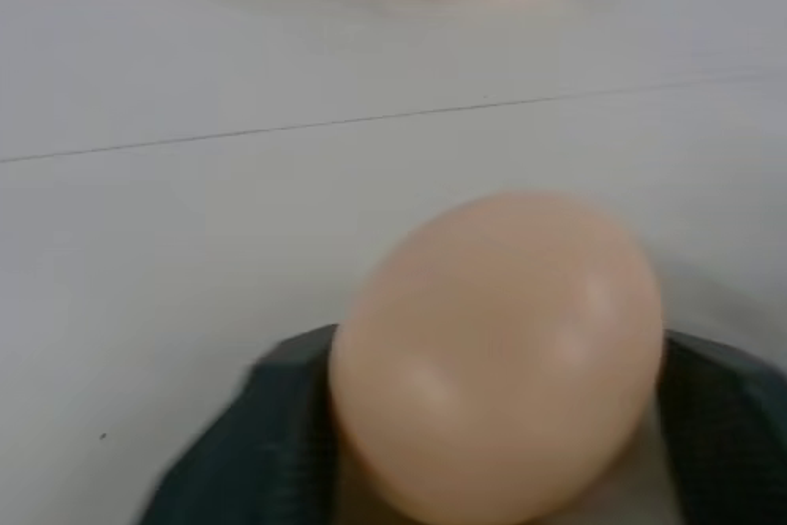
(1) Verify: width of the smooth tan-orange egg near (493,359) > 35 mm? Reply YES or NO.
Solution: YES
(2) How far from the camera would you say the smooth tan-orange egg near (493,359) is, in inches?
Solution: I'd estimate 2.9 in.
